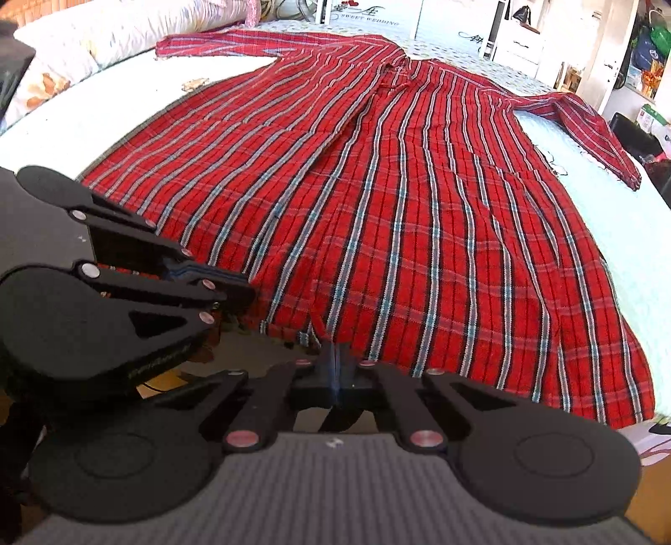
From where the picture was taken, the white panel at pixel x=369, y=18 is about 179 cm away.
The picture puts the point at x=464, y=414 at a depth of 6 cm.
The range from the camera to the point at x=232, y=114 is 27 cm.
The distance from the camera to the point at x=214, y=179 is 20 cm.
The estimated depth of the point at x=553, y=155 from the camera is 39 cm.
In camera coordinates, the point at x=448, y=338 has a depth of 15 cm.
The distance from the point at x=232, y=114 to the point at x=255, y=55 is 45 cm.
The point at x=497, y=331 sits 16 cm from the camera.
